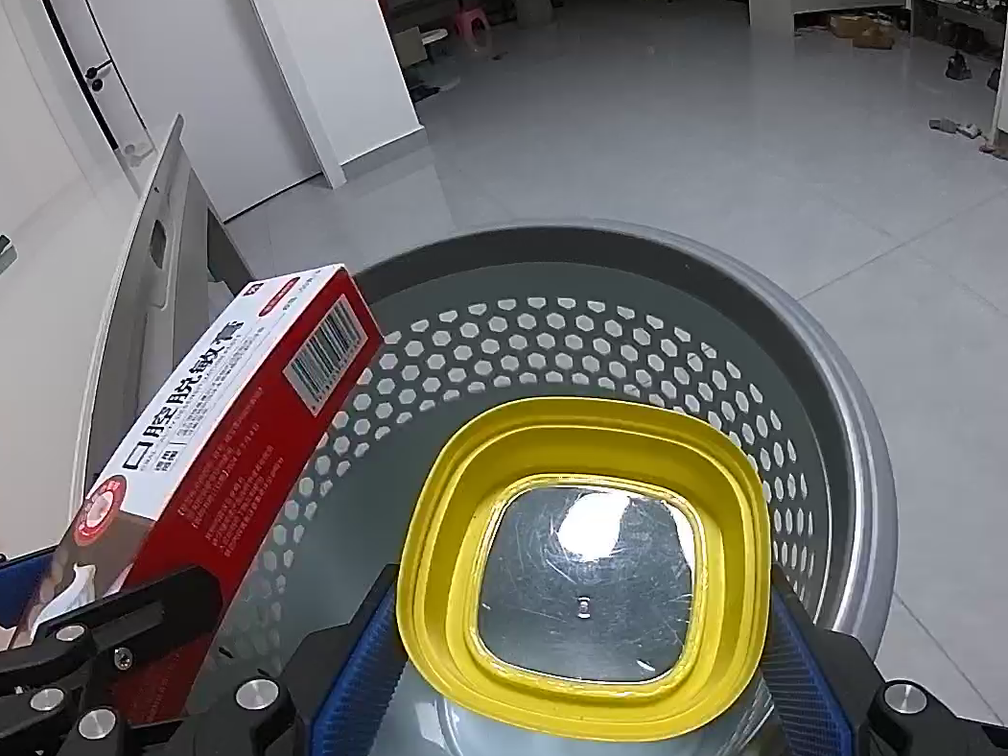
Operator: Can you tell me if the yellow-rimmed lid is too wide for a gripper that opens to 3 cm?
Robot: Yes
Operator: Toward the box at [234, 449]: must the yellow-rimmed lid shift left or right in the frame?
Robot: Left
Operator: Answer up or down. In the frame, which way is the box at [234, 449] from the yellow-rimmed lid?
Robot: Up
